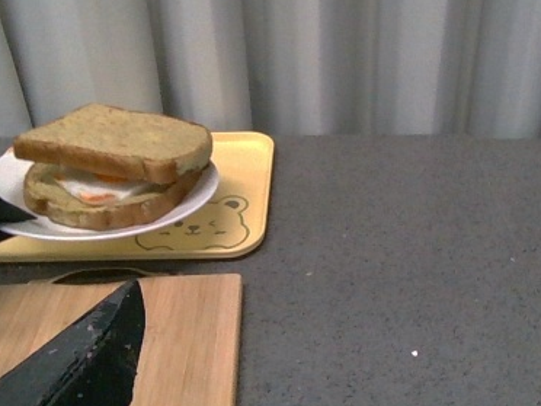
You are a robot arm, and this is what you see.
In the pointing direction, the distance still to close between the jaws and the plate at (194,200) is 13.0 inches.
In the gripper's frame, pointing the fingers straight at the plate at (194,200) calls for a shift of 4.6 inches to the left and 7.9 inches down.
